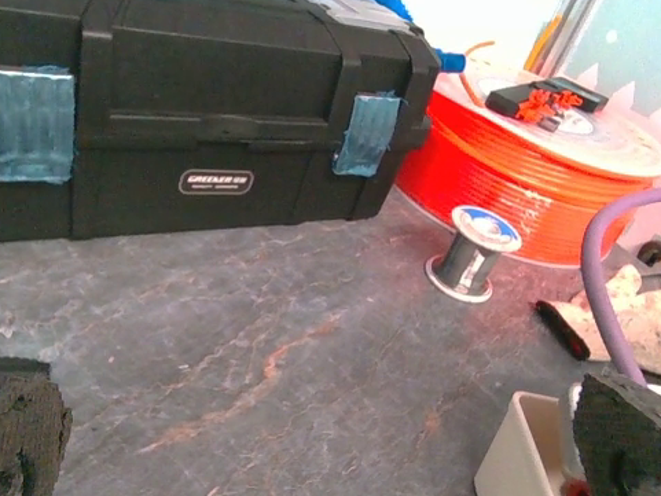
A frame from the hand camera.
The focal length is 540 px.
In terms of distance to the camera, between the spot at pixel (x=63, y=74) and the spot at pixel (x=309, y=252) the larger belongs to the spot at pixel (x=309, y=252).
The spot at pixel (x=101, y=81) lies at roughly 33.1 centimetres from the camera.
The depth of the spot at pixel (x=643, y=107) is 71.5 centimetres.
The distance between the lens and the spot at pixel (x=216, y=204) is 44.3 centimetres.
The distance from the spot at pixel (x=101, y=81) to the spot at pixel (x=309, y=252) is 22.8 centimetres.
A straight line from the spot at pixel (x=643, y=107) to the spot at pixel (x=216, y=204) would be 60.1 centimetres long.
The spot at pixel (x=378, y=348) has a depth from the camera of 40.7 centimetres.
